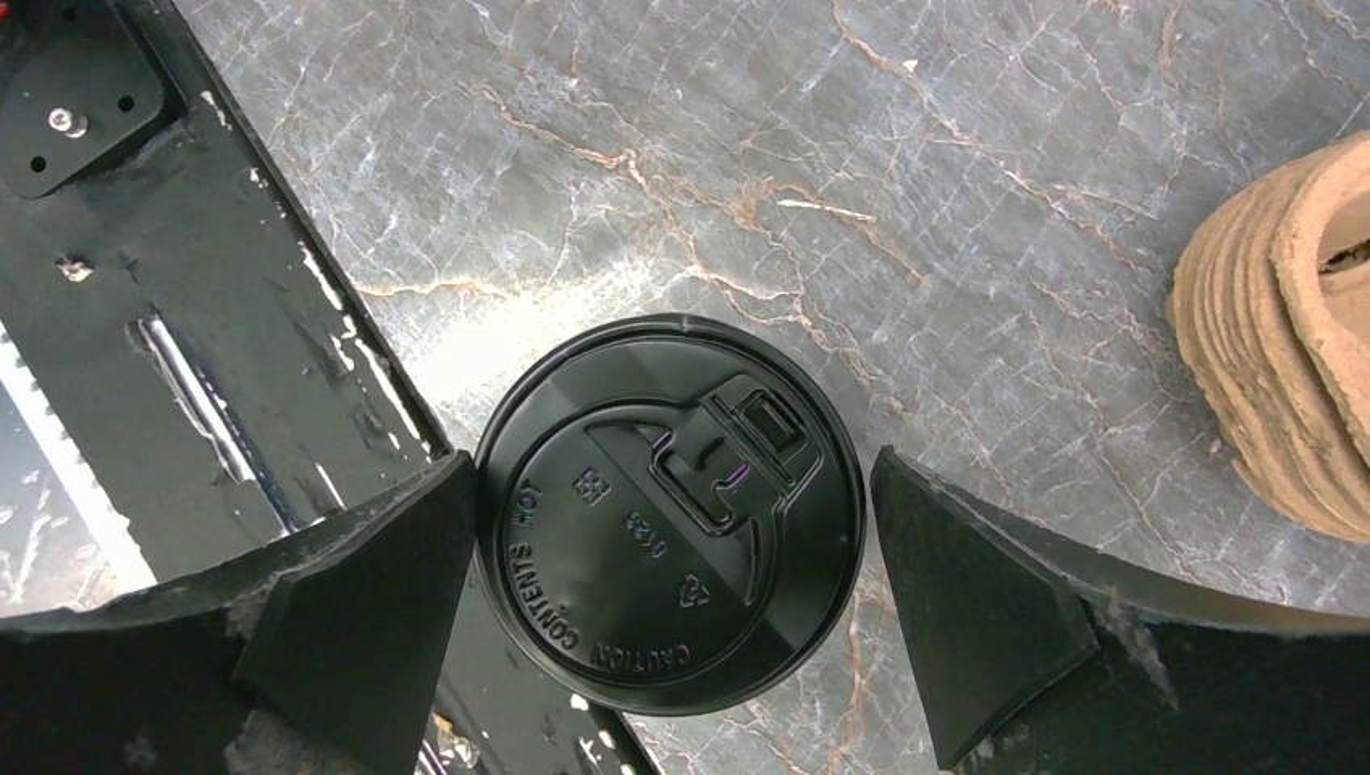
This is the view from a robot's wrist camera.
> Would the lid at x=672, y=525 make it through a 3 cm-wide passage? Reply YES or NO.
NO
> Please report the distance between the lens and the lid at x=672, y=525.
roughly 144 mm
